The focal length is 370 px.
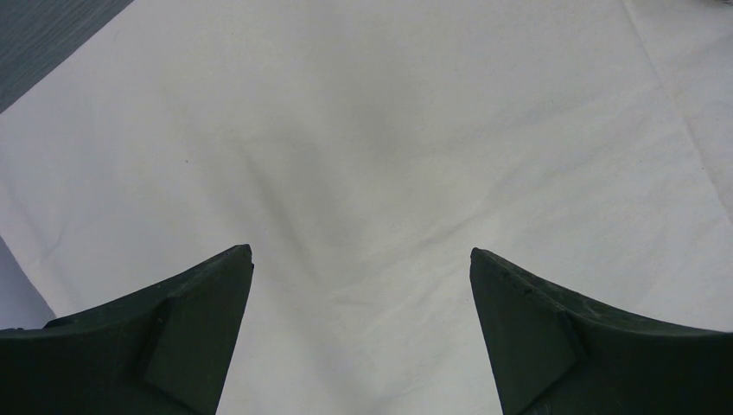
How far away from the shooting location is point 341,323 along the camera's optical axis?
32.9 centimetres

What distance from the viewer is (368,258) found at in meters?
0.315

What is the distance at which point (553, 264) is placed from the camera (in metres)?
0.288

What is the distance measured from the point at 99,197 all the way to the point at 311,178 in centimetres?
21.4

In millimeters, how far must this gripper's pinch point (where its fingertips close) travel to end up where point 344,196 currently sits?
163

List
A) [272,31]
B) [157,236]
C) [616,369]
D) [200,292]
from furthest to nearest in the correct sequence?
1. [157,236]
2. [272,31]
3. [200,292]
4. [616,369]

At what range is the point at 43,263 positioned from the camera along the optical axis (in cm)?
38.1

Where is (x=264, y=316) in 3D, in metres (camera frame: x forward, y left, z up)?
(0.343, 0.093, -0.098)

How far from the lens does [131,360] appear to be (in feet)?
0.239

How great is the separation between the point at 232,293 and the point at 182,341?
0.113 ft

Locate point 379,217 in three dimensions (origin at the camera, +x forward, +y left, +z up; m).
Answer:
(0.307, -0.011, -0.006)

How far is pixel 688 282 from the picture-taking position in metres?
0.272

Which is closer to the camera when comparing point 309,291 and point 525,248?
point 525,248

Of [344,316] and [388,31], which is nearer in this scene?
[388,31]

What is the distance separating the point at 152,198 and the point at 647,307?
0.425 metres

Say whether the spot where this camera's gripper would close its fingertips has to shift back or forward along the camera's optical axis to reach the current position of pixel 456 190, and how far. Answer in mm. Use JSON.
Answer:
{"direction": "forward", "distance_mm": 143}

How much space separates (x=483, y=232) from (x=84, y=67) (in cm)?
37.9

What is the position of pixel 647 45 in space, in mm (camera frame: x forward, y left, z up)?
(252, -193, 113)

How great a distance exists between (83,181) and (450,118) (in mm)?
345

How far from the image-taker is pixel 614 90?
0.855 ft

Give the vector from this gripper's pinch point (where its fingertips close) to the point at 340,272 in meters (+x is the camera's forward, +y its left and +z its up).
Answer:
(0.172, 0.020, -0.036)

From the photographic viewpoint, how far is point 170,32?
0.314 metres

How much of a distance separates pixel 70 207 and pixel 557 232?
443mm

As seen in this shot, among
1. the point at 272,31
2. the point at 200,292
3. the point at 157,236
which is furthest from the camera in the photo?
the point at 157,236

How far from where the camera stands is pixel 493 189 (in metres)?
0.287

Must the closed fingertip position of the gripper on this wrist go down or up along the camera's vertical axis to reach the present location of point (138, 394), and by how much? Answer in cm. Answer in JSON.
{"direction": "down", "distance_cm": 2.0}

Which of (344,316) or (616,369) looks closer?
(616,369)
